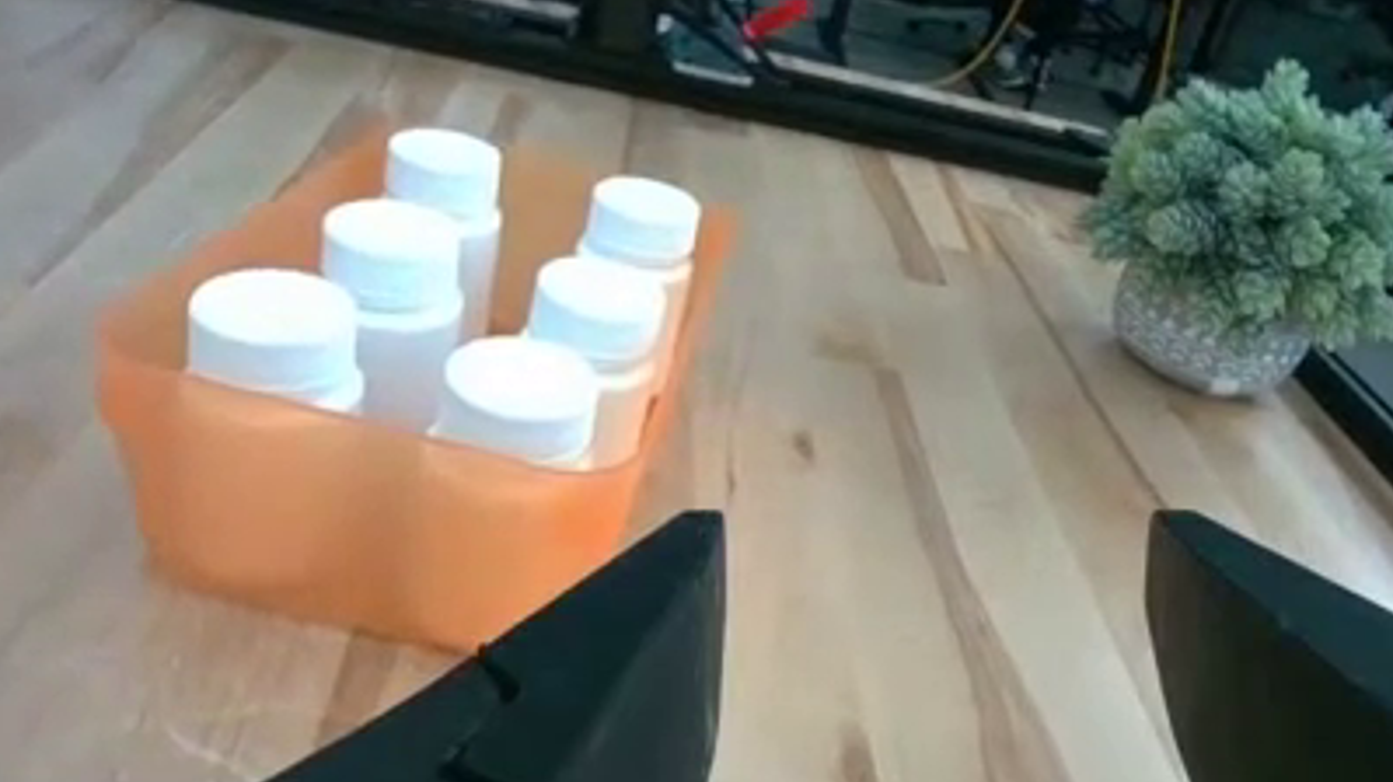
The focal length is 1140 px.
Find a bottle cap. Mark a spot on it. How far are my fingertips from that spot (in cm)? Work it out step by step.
Where the fingertips would meet: at (966, 577), depth: about 10.9 cm
Bottle cap: at (602, 301), depth: about 30.9 cm
Ahead = object depth - fingertip depth = 30.9 - 10.9 = 20.0 cm
Right of the fingertips: about -7.9 cm
Down from the fingertips: about -4.1 cm
Straight-line distance = sqrt(ahead^2 + right^2 + down^2) = sqrt(20.0^2 + (-7.9)^2 + (-4.1)^2) = 21.9 cm
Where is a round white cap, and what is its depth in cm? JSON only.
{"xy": [270, 315], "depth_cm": 26.9}
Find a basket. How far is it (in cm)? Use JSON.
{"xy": [322, 518], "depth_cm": 25.6}
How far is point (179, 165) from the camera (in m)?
0.47
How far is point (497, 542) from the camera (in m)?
0.26
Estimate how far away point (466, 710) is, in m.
0.07
